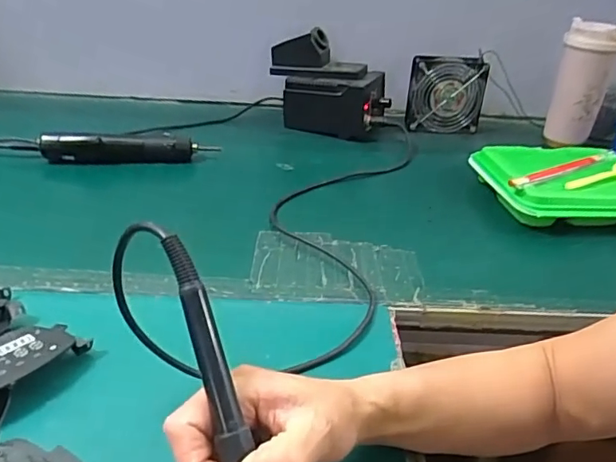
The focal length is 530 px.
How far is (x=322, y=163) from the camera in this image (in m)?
0.784

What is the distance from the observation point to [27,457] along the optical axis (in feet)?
1.065

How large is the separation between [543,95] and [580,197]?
1.017 metres

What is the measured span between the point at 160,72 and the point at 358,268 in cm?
132.4

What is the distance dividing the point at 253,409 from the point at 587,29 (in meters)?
0.764

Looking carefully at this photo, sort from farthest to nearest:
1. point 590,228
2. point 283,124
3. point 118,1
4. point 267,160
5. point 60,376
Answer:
point 118,1, point 283,124, point 267,160, point 590,228, point 60,376

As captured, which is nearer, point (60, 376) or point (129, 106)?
point (60, 376)

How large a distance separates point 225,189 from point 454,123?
421 millimetres

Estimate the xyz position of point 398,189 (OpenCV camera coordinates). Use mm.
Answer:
(125, -58, 738)

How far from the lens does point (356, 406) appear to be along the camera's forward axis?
28.7cm

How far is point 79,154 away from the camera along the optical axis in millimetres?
715

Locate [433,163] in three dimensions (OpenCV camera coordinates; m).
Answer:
(0.187, -0.100, 0.793)

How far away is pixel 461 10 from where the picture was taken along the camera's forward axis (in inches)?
55.85

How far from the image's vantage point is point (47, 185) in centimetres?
71.8

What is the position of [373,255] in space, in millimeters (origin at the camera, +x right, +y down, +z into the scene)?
(69, 26, 565)

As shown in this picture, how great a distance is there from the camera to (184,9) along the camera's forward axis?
1386 millimetres

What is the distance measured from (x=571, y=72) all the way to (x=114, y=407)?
0.800 meters

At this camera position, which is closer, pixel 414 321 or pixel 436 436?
pixel 436 436

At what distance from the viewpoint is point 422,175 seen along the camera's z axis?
765 millimetres

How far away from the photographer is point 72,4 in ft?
4.148

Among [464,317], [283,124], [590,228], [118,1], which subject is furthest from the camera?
[118,1]

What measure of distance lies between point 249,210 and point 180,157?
0.126 metres

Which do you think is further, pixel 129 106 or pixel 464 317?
pixel 129 106
